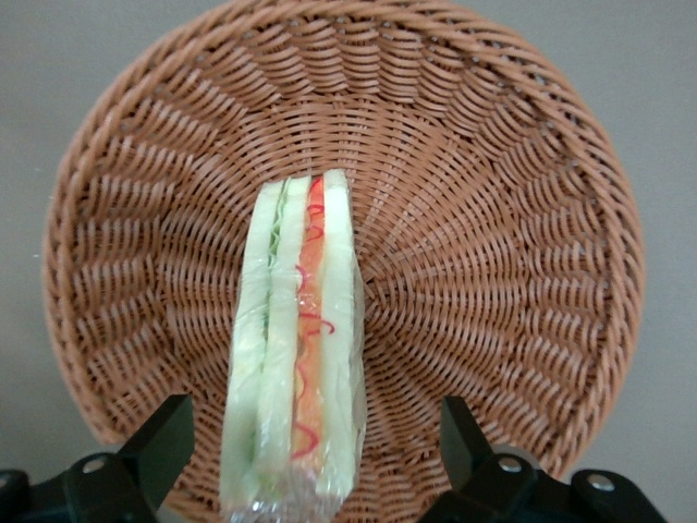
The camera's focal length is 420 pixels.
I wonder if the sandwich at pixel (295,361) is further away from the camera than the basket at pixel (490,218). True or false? false
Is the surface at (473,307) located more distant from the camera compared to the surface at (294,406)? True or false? true
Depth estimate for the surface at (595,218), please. ~200 millimeters
